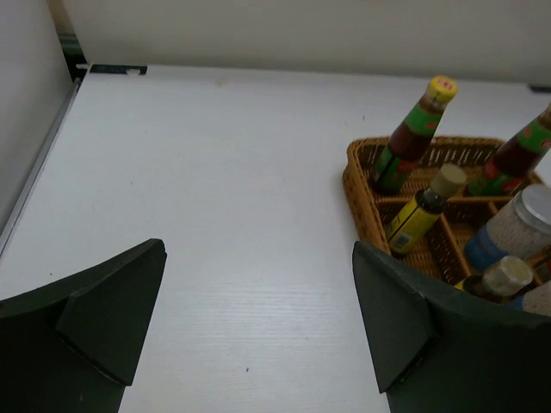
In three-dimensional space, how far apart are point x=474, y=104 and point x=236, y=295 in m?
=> about 0.661m
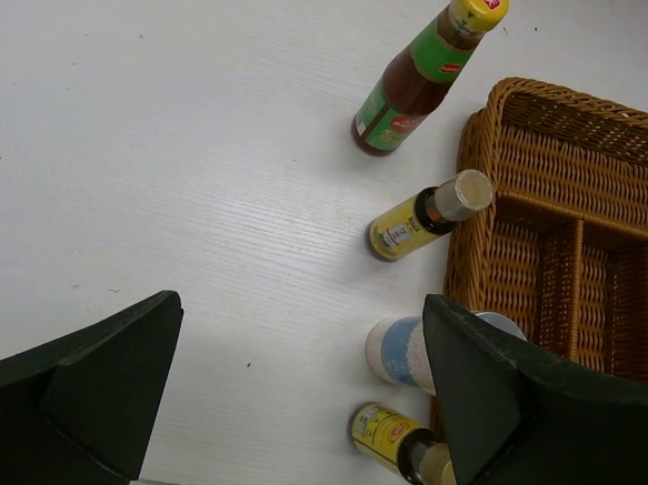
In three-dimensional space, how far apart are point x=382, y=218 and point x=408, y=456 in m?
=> about 0.191m
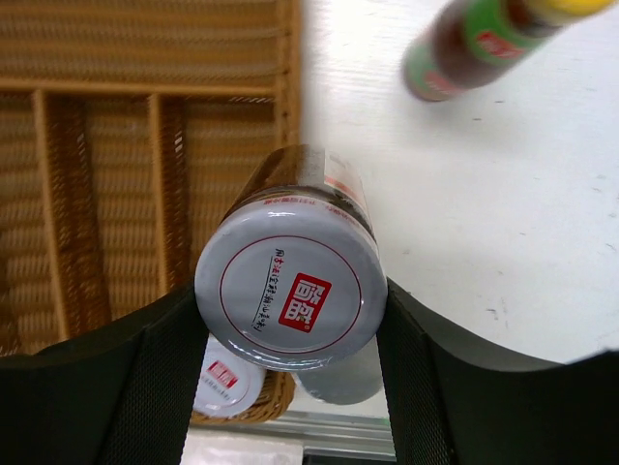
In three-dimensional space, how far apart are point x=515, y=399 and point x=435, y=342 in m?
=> about 0.031m
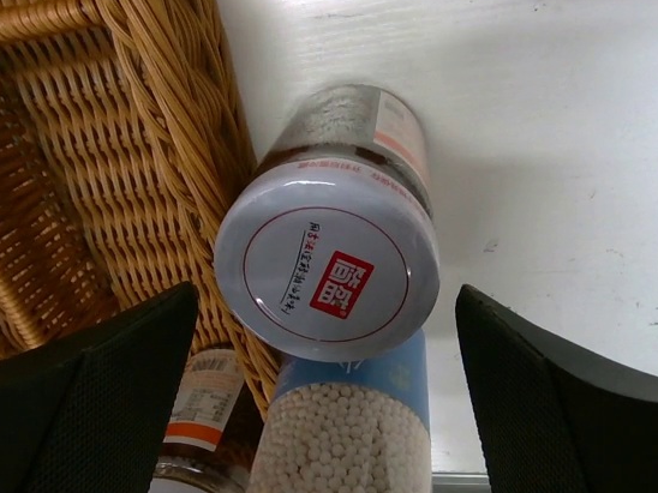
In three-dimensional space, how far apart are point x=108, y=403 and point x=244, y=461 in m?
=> about 0.134m
